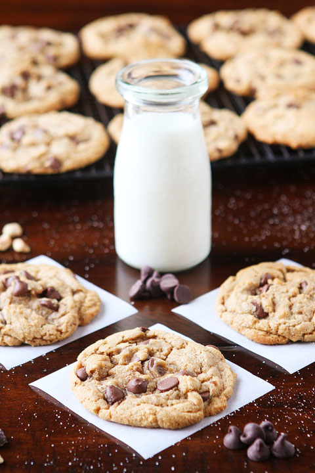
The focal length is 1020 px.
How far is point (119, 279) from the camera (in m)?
0.677
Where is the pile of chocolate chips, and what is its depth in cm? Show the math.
Position in the image: (259, 441)
Endpoints: (225, 435), (294, 448)
Apparent span = sqrt((294 - 225)**2 + (448 - 435)**2) = 70 px
True span ~ 3.7 cm
Distance from the camera = focal length * true span / apparent span = 1020 * 3.7 / 70 = 53.9 cm
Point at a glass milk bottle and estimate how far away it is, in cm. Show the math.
Position in the image: (163, 167)
Endpoints: (161, 61), (163, 270)
Apparent span = sqrt((163 - 161)**2 + (270 - 61)**2) = 209 px
True span ~ 13.4 cm
Distance from the camera = focal length * true span / apparent span = 1020 * 13.4 / 209 = 65.4 cm
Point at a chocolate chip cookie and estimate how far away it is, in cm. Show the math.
Position in the image: (151, 380)
Endpoints: (70, 374), (233, 383)
Apparent span = sqrt((233 - 70)**2 + (383 - 374)**2) = 163 px
True span ~ 9.0 cm
Distance from the camera = focal length * true span / apparent span = 1020 * 9.0 / 163 = 56.3 cm
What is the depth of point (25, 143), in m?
0.811
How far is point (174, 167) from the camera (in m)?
0.645
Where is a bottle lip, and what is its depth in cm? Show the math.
Position in the image: (161, 72)
Endpoints: (116, 83), (207, 79)
Apparent span = sqrt((207 - 116)**2 + (83 - 79)**2) = 91 px
True span ~ 5.8 cm
Distance from the camera = focal length * true span / apparent span = 1020 * 5.8 / 91 = 65.0 cm
